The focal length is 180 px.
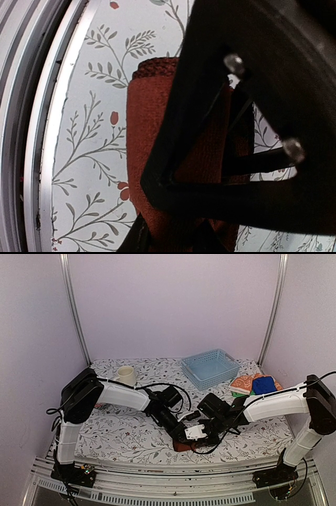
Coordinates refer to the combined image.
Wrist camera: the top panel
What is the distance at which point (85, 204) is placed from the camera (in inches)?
4.23

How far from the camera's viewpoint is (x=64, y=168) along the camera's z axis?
10.5cm

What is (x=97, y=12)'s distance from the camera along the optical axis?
0.110 m

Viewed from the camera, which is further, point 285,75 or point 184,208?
point 184,208

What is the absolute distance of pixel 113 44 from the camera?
0.112 m

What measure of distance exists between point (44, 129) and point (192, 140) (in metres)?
0.127

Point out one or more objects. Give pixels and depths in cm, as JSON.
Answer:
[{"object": "silver metal rail", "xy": [31, 131], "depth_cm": 11.6}]

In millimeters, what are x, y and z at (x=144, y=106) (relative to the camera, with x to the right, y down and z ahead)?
(-11, -8, 77)

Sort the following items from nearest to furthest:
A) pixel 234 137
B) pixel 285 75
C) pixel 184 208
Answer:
pixel 285 75
pixel 184 208
pixel 234 137

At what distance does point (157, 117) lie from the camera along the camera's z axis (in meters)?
0.073

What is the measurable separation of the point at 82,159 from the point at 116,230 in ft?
0.189

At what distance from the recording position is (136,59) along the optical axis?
115mm

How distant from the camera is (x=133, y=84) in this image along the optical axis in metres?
0.082

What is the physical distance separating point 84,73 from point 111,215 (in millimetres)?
100

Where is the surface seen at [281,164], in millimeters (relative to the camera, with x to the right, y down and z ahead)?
(58, 21, 79)

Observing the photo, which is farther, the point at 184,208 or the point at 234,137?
the point at 234,137

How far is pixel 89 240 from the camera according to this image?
10.7 centimetres

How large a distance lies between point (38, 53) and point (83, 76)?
2.40 inches
